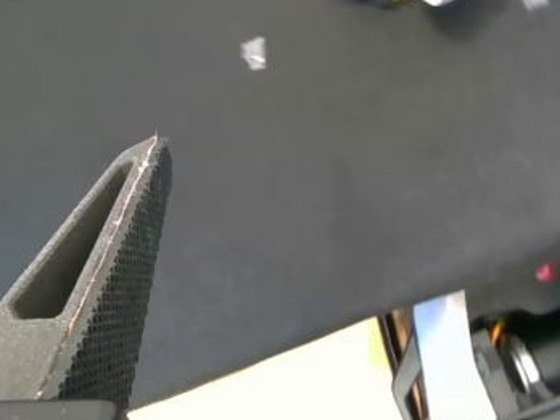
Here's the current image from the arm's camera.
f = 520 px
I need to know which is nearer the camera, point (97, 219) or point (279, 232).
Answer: point (97, 219)
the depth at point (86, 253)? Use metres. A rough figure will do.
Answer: 0.09 meters
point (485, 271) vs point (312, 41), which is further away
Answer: point (312, 41)
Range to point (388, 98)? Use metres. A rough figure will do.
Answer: 0.42 meters
